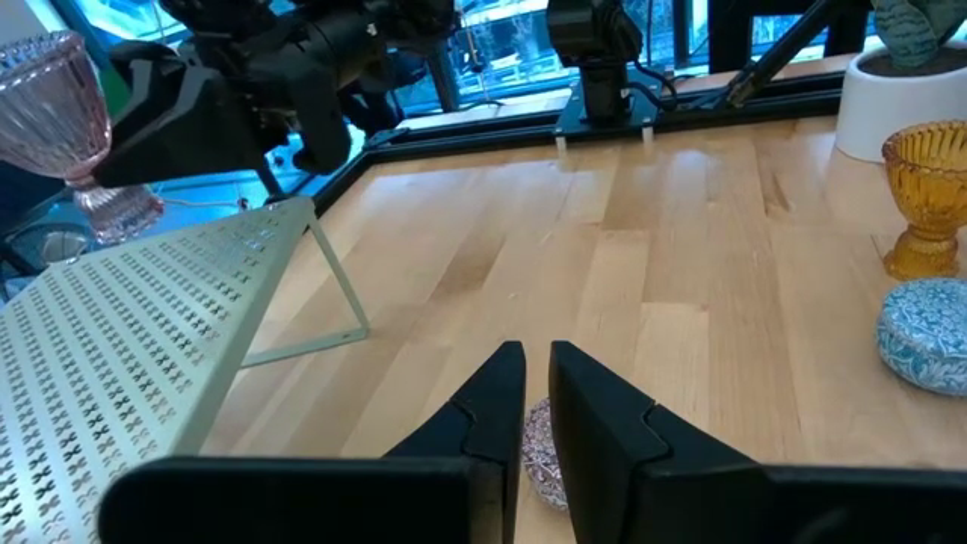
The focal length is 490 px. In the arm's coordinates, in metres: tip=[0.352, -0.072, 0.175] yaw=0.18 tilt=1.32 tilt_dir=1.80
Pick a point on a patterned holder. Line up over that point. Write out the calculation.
Patterned holder: pixel (922, 327)
Going straight down, the gripper lands: below the picture
Offset right in the picture ≈ 0.199 m
Offset up in the picture ≈ 0.119 m
Picture right, in the arm's axes = (cos(yaw), sin(yaw)) = (cos(0.18), sin(0.18)) = (0.984, 0.179)
Picture up, in the arm's axes = (-sin(yaw), cos(yaw)) = (-0.179, 0.984)
Move = offset right × picture right + offset up × picture up = 0.199 × (0.984, 0.179) + 0.119 × (-0.179, 0.984) = (0.175, 0.153) m
New position = tip + move = (0.352, -0.072) + (0.175, 0.153) = (0.527, 0.081) m
Length of the move = √(0.175² + 0.153²) = 0.232 m
Already lined up (within 0.02 m)? 0.232 ≥ 0.02, so no
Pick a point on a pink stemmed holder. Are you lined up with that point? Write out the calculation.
Pink stemmed holder: pixel (55, 123)
Going straight down, the gripper lands: below the picture
Offset right in the picture ≈ -0.197 m
Offset up in the picture ≈ 0.137 m
Picture right, in the arm's axes = (cos(yaw), sin(yaw)) = (cos(0.18), sin(0.18)) = (0.984, 0.179)
Picture up, in the arm's axes = (-sin(yaw), cos(yaw)) = (-0.179, 0.984)
Move = offset right × picture right + offset up × picture up = -0.197 × (0.984, 0.179) + 0.137 × (-0.179, 0.984) = (-0.218, 0.100) m
New position = tip + move = (0.352, -0.072) + (-0.218, 0.100) = (0.134, 0.028) m
Length of the move = √((-0.218)² + 0.100²) = 0.240 m
Lined up (within 0.02 m)? 0.240 ≥ 0.02, so no
